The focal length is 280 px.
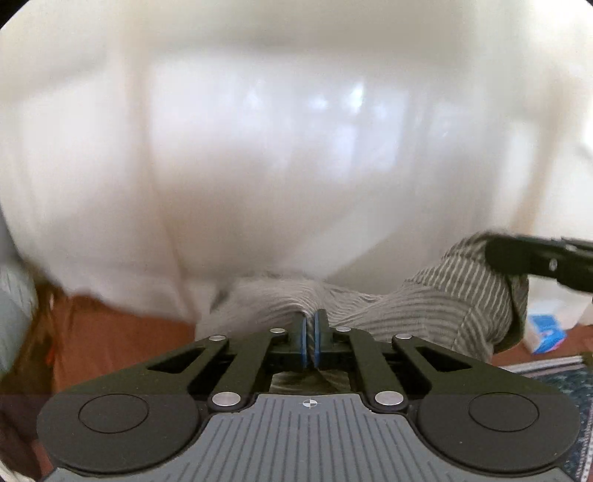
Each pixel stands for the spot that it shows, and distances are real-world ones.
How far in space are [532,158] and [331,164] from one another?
0.321 metres

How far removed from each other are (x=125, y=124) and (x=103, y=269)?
30.0cm

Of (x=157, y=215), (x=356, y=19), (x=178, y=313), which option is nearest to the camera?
(x=356, y=19)

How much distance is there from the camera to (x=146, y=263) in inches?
16.58

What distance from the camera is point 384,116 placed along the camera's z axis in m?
0.290

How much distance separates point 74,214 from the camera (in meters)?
0.352

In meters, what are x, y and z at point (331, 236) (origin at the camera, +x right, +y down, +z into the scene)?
(0.035, -0.020, 0.390)

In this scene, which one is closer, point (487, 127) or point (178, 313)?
point (487, 127)

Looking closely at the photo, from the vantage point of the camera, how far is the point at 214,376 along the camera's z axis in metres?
0.076

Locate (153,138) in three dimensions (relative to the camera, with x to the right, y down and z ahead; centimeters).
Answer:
(-19.5, -14.4, 29.3)

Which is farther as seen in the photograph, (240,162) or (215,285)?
(215,285)

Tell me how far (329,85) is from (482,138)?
0.713ft

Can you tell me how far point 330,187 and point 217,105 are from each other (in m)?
0.174

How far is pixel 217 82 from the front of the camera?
0.259 m

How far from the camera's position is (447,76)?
0.251m

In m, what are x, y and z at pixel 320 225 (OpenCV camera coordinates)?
(0.019, -0.034, 0.380)

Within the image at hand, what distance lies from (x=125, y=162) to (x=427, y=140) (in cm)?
40.4

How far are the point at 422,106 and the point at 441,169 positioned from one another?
0.090 m

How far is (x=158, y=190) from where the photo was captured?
0.341 m

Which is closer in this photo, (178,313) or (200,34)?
(200,34)

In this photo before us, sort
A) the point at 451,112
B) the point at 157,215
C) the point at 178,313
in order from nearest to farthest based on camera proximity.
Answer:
1. the point at 451,112
2. the point at 157,215
3. the point at 178,313

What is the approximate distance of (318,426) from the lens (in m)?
0.052

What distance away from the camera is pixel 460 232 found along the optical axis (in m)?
0.383
